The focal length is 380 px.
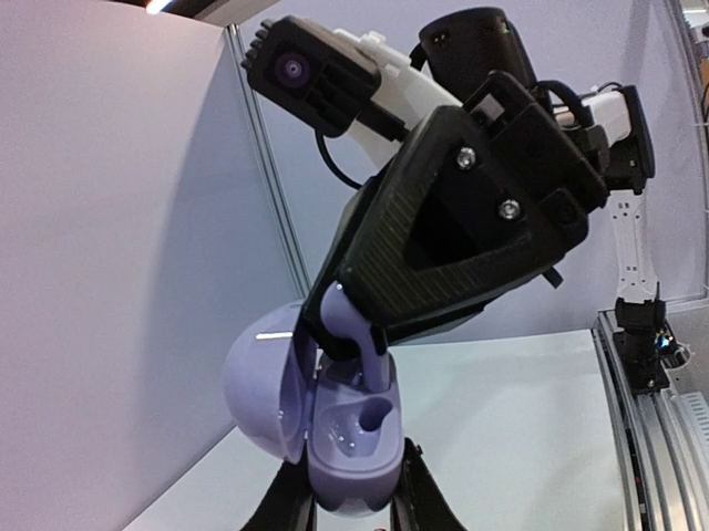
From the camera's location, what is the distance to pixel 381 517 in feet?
1.357

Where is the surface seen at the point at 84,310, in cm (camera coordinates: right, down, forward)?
(-42.4, 8.1, 49.3)

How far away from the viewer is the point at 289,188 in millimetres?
969

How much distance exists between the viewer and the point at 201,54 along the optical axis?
77.6 centimetres

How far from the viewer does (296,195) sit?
96.7 cm

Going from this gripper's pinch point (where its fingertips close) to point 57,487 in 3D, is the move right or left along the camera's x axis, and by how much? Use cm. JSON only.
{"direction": "left", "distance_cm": 44.4}

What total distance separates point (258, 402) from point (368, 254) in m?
0.038

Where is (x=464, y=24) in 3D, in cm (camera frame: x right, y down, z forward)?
(6.1, -12.6, 17.0)

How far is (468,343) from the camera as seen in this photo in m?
0.805

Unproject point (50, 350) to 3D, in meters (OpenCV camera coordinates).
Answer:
(-0.449, 0.136, 0.428)

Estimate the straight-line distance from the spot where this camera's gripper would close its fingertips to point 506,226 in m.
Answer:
0.082

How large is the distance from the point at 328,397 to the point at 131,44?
828 millimetres

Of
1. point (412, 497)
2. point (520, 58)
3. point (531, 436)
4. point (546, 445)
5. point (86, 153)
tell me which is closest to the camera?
point (412, 497)

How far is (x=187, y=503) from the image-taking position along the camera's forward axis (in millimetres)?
497

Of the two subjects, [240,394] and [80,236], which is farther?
[80,236]

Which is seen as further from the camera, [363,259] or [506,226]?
[506,226]

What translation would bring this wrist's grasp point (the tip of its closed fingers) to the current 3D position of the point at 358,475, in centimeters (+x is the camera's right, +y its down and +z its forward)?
(0.1, -1.1, -2.8)

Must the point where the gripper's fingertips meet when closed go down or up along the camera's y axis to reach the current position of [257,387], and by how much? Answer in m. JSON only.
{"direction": "up", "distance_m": 0.028}

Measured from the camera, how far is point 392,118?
0.481ft

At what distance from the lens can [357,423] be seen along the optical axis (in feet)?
0.254

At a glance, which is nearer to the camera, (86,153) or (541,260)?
(541,260)

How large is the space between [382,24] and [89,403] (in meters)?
0.936

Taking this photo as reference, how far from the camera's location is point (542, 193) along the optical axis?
4.58 inches

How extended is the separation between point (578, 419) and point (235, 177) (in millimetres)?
854

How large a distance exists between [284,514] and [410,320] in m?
0.048

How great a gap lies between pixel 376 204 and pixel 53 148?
63.3 cm

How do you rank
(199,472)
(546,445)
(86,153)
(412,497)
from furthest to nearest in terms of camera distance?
(199,472)
(86,153)
(546,445)
(412,497)
